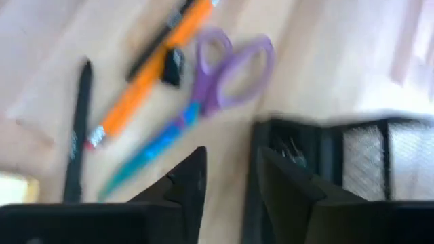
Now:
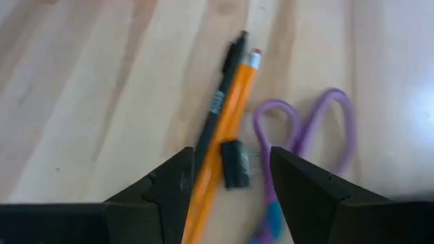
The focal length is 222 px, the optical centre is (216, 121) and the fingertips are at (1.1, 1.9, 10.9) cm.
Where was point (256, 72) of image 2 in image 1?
[213, 9]
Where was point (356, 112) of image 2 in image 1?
[277, 61]
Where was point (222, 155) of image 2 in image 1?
[166, 63]
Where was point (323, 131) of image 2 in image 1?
[248, 67]
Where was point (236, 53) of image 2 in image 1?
out of view
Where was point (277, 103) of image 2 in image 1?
[221, 35]
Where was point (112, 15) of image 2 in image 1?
out of view
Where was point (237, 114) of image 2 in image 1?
[187, 33]
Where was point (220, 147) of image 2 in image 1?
[165, 54]
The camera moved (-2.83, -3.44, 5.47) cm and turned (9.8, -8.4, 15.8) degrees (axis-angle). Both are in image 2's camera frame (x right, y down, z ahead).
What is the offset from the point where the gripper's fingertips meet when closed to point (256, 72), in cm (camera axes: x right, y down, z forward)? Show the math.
Same point in image 1: (213, 9)
Lens distortion: small
Without the rotation = (213, 9) rotated by (-9.8, 8.4, -15.8) degrees = (221, 53)
Disparity in x = 221 - 256 = -35 px
Pixels from centre = 221 - 216 = 5 px
Depth = (focal length · move right - pixels from centre · move ahead) / disparity = (222 · (-2.83) - 5 · 5.47) / (-35) = (-628.26 - 27.35) / (-35) = -655.61 / (-35) = 18.7 cm
Right of the camera = (x - centre x) · depth / focal length = (256 - 216) · 18.7 / 222 = 3.4 cm
Down from the camera = (y - centre y) · depth / focal length = (72 - 121) · 18.7 / 222 = -4.1 cm
Offset = (right, down, depth) - fingertips = (3.4, -4.1, 18.7) - (1.1, 1.9, 10.9) = (2.3, -6.0, 7.8) cm
Would closing now pinch that exact spot? no
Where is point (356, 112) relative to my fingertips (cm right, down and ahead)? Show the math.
Same point in image 1: (277, 61)
Lens distortion: small
Without the rotation = (277, 61) rotated by (-9.8, 8.4, -15.8) degrees = (296, 79)
Disparity in x = 296 - 356 = -60 px
Pixels from centre = 296 - 216 = 80 px
Depth = (focal length · move right - pixels from centre · move ahead) / disparity = (222 · (-2.83) - 80 · 5.47) / (-60) = (-628.26 - 437.6) / (-60) = -1065.86 / (-60) = 17.8 cm
Right of the camera = (x - centre x) · depth / focal length = (356 - 216) · 17.8 / 222 = 11.2 cm
Down from the camera = (y - centre y) · depth / focal length = (112 - 121) · 17.8 / 222 = -0.7 cm
Offset = (right, down, depth) - fingertips = (11.2, -0.7, 17.8) - (1.1, 1.9, 10.9) = (10.1, -2.6, 6.9) cm
Would closing now pinch that exact spot? no
